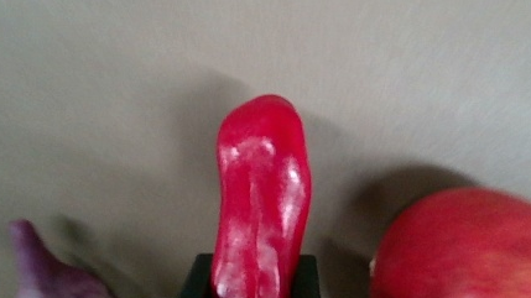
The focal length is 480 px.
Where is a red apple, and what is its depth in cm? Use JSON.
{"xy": [498, 294], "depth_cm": 13.3}
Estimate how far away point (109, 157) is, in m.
0.175
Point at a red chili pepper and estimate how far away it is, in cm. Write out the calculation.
Location: (259, 192)
Endpoints: (215, 252), (298, 259)
Apparent size = √((298 - 215)² + (259 - 252)²) = 83 px
Actual size ≈ 2.3 cm
Depth = focal length · actual size / apparent size = 480 · 2.3 / 83 = 13.3 cm
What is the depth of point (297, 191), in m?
0.130
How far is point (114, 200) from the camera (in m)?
0.178
